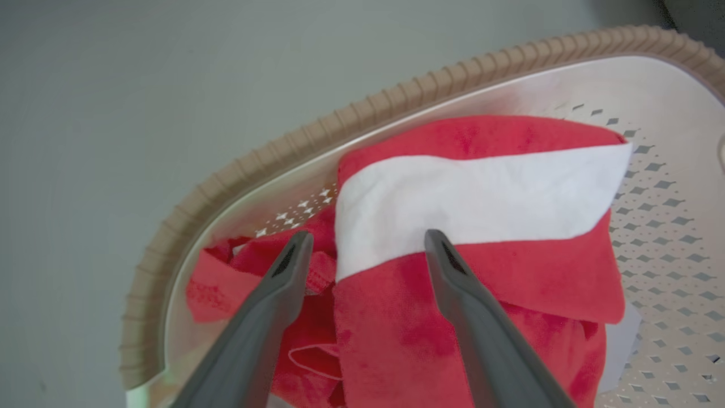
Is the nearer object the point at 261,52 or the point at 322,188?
the point at 322,188

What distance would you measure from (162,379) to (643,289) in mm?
289

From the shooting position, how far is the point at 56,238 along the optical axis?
218mm

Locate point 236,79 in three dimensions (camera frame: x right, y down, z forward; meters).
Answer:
(-0.116, -0.125, 0.248)

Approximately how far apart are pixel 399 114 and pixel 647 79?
0.135 meters

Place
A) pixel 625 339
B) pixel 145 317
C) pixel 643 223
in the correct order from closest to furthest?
pixel 145 317
pixel 643 223
pixel 625 339

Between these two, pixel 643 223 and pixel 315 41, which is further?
pixel 315 41

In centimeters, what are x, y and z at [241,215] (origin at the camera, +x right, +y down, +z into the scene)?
(-5.0, 0.0, 11.2)

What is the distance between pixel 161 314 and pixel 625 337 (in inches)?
11.59

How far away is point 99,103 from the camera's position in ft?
0.761

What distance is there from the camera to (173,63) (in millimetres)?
243

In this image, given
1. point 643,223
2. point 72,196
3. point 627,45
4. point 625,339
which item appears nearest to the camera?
point 627,45

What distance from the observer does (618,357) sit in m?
0.195

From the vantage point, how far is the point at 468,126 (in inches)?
4.57

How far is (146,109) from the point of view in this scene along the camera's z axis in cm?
23.6

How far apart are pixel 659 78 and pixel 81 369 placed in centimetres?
43.4

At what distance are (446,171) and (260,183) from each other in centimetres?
7.4

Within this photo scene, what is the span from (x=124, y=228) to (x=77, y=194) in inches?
2.05

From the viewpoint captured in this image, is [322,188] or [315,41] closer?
[322,188]

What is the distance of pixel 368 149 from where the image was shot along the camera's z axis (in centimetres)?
11.2

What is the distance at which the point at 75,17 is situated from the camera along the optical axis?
23.6cm

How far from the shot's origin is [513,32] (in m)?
0.287

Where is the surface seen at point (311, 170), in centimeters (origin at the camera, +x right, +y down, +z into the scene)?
(-2.1, -1.8, 11.3)
